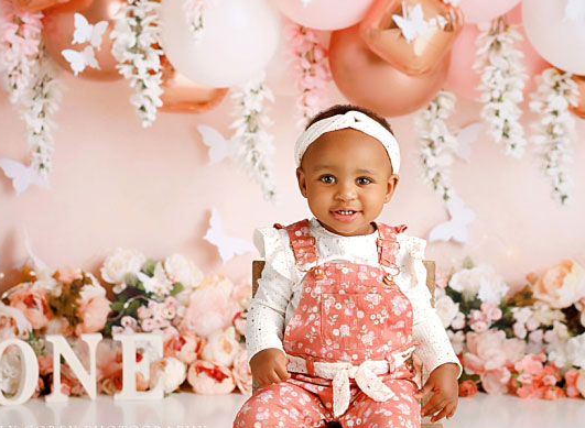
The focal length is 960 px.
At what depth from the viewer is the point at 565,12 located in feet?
8.14

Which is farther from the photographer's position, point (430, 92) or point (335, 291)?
point (430, 92)

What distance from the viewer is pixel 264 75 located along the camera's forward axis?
2.71 metres

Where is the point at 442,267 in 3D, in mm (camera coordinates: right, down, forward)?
(504, 181, 3210)

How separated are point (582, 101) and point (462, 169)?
560 mm

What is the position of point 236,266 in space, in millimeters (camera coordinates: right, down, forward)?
(-188, 177, 3225)

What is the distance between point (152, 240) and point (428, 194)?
0.94m

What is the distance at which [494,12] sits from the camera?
99.3 inches

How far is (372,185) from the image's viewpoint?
6.38 feet

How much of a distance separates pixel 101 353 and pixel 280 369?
119cm

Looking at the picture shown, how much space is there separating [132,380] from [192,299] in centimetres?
33

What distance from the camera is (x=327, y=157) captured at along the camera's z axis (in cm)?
193

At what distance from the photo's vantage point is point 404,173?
10.5 feet

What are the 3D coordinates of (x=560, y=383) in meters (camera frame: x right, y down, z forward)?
(0.83, 0.53, 2.96)

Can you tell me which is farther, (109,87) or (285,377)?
(109,87)

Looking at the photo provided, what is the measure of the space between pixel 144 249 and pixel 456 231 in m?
1.05

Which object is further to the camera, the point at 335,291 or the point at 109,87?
the point at 109,87

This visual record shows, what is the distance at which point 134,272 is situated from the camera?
3100 mm

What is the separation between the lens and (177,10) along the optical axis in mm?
2489

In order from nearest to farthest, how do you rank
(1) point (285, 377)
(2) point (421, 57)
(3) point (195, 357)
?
1. (1) point (285, 377)
2. (2) point (421, 57)
3. (3) point (195, 357)

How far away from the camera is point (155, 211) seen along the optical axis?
10.6 ft

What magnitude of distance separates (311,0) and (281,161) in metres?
0.87

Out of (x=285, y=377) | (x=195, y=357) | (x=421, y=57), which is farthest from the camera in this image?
(x=195, y=357)
